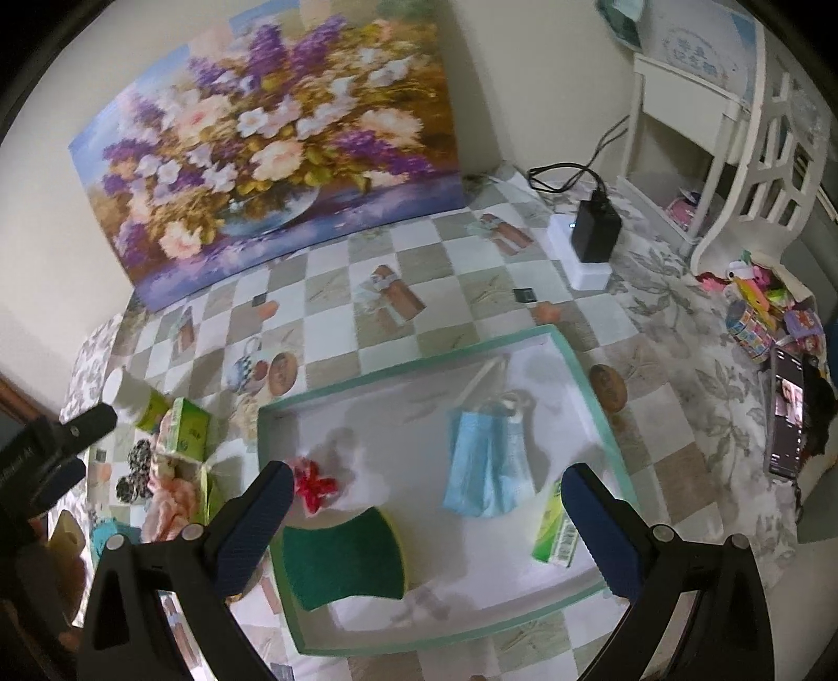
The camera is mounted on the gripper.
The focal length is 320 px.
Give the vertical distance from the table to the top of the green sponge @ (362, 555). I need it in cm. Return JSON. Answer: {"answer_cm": 3.4}
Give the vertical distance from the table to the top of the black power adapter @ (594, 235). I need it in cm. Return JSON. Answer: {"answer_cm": 10.9}
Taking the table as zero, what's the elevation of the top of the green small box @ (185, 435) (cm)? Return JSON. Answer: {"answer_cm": 4.6}
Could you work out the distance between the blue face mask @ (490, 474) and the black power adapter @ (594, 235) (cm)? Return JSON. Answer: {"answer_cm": 26.1}
